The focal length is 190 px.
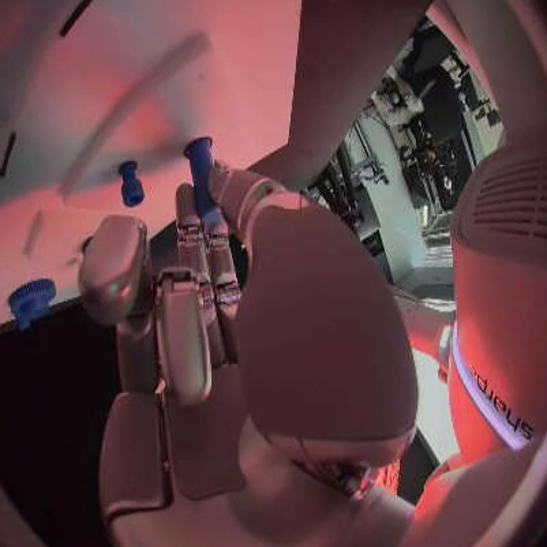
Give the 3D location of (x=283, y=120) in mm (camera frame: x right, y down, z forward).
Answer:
(11, -118, 154)

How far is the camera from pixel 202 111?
0.286 feet

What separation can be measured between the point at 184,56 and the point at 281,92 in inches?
3.33

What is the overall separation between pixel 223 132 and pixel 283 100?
55 millimetres

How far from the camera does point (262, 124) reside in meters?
0.141

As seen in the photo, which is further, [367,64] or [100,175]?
[367,64]

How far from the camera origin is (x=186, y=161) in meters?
0.120

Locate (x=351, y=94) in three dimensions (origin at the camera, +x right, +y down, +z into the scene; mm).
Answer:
(95, -164, 164)

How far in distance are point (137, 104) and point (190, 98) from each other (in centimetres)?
3.0

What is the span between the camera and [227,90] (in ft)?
0.281

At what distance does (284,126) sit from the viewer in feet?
0.540

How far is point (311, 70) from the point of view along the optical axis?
0.340 feet

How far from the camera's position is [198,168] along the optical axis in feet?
0.356

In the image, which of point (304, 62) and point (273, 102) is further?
point (273, 102)

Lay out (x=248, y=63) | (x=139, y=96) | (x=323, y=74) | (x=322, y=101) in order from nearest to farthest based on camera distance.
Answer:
(x=139, y=96)
(x=248, y=63)
(x=323, y=74)
(x=322, y=101)

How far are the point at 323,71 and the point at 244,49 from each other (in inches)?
3.22

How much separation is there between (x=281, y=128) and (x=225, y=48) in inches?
4.60

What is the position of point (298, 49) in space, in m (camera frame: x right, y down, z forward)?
(0.018, -0.111, 0.080)

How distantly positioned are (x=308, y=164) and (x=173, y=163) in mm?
316

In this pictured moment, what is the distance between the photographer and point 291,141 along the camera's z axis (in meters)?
0.211

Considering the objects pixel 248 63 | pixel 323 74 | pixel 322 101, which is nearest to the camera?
pixel 248 63

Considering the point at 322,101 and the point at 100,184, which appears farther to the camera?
the point at 322,101

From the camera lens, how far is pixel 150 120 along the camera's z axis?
0.067 meters
